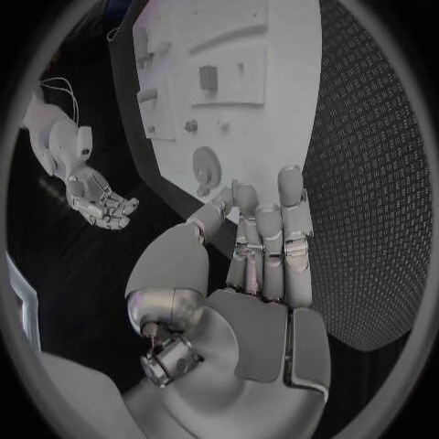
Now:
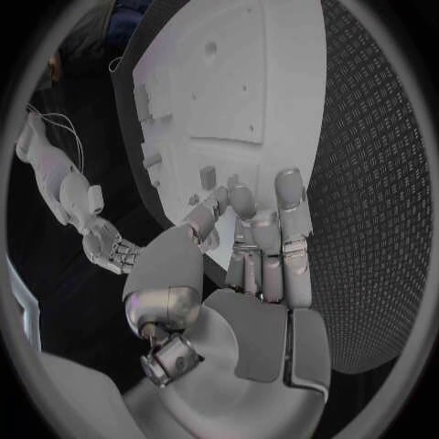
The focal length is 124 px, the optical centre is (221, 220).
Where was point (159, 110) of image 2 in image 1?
[158, 41]
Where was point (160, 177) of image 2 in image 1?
[155, 122]
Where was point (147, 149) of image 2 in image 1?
[143, 95]
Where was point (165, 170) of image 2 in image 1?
[160, 108]
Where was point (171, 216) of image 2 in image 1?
[165, 169]
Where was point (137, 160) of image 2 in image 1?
[132, 123]
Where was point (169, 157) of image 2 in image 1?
[165, 88]
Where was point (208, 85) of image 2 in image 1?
out of view
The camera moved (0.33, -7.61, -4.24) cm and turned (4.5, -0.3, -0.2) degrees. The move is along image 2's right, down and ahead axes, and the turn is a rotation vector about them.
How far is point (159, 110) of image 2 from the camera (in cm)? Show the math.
In image 1: (158, 41)
Lens distortion: too large to triangulate
Depth by eye ~ 15.8 cm
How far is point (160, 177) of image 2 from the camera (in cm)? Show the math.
In image 1: (155, 122)
Lens distortion: too large to triangulate
Depth by eye ~ 27.1 cm
